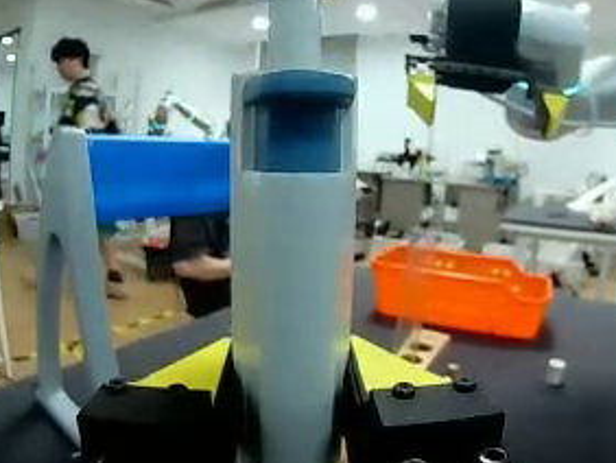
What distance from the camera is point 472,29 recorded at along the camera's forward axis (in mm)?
352

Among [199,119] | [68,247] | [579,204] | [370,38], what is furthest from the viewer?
[370,38]

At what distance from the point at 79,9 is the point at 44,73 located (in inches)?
32.80

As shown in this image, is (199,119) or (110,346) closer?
(110,346)

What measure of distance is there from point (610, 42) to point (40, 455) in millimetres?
5877

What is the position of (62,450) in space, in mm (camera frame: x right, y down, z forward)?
(-209, 201, 333)

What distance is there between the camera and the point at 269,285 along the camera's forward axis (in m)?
0.093

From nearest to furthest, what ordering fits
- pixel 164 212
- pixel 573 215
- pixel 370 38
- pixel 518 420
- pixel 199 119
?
pixel 164 212, pixel 518 420, pixel 573 215, pixel 199 119, pixel 370 38

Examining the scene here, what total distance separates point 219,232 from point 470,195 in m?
2.833

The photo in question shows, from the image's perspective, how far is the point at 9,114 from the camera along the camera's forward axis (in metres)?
4.797

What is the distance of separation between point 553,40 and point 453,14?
209 mm

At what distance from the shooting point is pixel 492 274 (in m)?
0.773

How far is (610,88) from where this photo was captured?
52.2 centimetres

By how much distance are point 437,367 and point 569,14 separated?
1.556ft

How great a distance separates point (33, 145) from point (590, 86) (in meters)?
4.838

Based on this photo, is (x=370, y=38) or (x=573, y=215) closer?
(x=573, y=215)

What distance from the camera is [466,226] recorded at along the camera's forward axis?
12.891 ft

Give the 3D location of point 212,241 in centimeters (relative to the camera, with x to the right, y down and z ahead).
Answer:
(-34.3, 3.9, 166.4)

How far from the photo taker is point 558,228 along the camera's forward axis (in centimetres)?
171.7

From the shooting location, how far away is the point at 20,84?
405.3 cm

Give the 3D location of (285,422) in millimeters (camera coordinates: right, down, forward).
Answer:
(-5, 43, 97)

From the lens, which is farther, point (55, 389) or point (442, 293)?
point (442, 293)

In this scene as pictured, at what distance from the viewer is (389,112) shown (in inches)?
221.93
